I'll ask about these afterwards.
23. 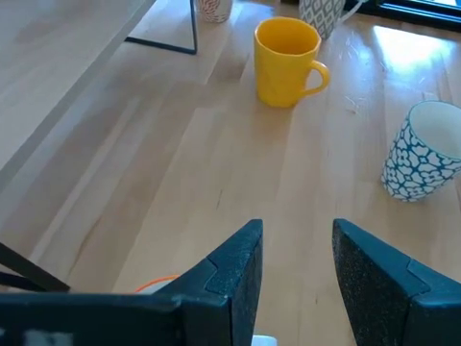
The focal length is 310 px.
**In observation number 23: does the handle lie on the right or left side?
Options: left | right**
right

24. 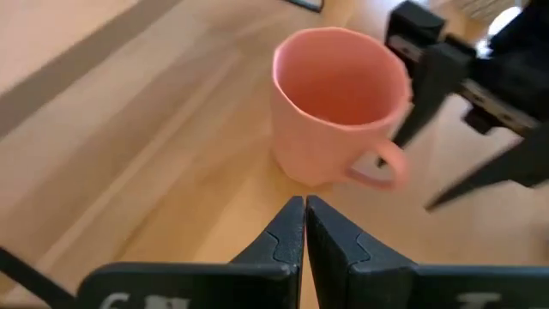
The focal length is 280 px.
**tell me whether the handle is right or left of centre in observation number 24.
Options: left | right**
right

